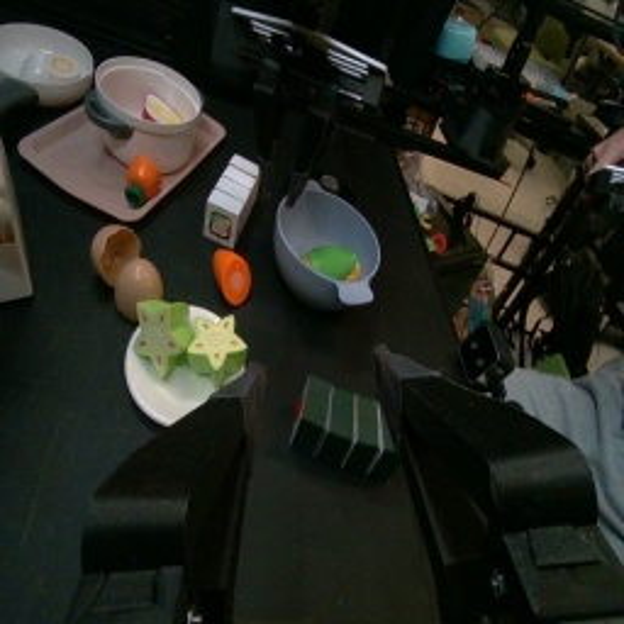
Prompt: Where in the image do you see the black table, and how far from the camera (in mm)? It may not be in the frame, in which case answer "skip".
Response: (74, 491), 284 mm

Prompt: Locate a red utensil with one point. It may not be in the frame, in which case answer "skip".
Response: skip

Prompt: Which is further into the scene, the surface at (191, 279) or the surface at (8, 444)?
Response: surface at (191, 279)

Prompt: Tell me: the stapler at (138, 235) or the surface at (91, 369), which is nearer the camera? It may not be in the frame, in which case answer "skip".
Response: skip

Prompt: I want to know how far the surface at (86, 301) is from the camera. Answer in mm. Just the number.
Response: 368

